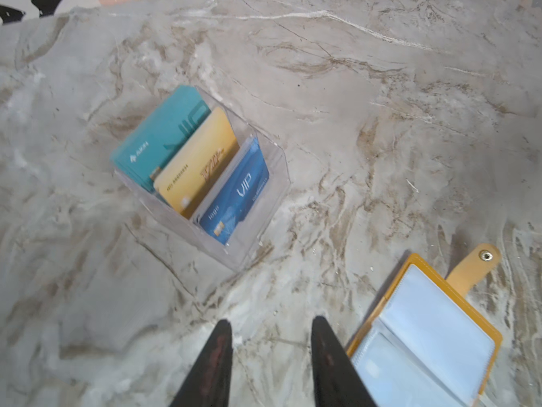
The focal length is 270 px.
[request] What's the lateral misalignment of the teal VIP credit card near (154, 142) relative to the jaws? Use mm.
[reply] For the teal VIP credit card near (154, 142): 89 mm left.
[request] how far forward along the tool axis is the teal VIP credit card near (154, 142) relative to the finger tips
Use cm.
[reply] That'd be 14.4 cm.
